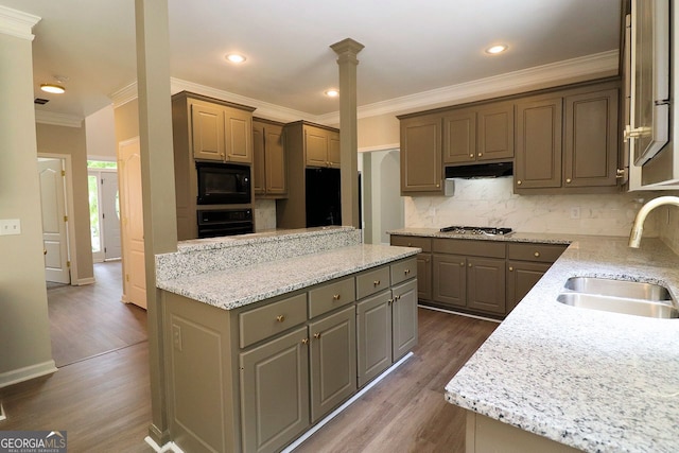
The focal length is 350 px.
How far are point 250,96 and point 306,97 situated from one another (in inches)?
28.1

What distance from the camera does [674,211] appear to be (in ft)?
7.48

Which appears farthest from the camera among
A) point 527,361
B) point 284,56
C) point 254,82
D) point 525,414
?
point 254,82

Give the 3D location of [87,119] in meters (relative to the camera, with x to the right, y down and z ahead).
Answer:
(-4.78, -2.03, 6.68)

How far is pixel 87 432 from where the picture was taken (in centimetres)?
204

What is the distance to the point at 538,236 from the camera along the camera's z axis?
3.59 m

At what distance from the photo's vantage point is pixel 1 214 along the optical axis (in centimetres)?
259

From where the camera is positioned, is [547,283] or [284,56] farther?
[284,56]

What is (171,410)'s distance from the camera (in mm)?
1891

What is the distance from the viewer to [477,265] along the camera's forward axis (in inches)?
146

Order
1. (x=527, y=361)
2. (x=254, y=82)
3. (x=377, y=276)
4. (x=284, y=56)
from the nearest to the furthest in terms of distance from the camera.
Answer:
(x=527, y=361) → (x=377, y=276) → (x=284, y=56) → (x=254, y=82)

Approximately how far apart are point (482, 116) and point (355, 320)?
2837 mm

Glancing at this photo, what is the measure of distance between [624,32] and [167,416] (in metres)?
3.72

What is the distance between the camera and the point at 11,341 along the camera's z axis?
8.77 ft

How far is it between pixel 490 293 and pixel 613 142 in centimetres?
178

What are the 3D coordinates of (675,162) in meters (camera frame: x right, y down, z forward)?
(0.69, -0.13, 0.72)

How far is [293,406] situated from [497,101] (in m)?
3.55

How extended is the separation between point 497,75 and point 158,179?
372 centimetres

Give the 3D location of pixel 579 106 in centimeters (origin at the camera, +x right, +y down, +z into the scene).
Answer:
(227, -113, 333)

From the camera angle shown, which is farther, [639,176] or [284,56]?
[284,56]

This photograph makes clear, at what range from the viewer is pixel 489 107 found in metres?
3.81

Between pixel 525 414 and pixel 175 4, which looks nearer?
pixel 525 414

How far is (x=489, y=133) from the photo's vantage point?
3.83 m
